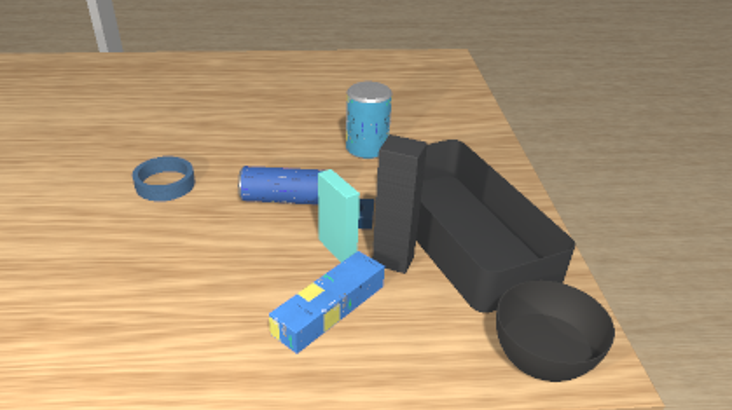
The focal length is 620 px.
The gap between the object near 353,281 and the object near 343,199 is 0.018 m.
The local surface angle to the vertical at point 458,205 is 90°.
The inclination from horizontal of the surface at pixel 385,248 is 90°.
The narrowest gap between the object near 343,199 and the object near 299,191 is 0.058 m.
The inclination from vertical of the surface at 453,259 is 0°.
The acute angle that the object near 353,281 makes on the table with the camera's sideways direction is 49°.
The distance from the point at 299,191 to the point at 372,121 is 0.189 m.
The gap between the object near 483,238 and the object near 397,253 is 0.019 m.
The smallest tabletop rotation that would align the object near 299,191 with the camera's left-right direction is 2°.
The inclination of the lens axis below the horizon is 36°.
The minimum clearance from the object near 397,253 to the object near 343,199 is 0.022 m.
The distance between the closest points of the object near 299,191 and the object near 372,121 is 0.113 m.
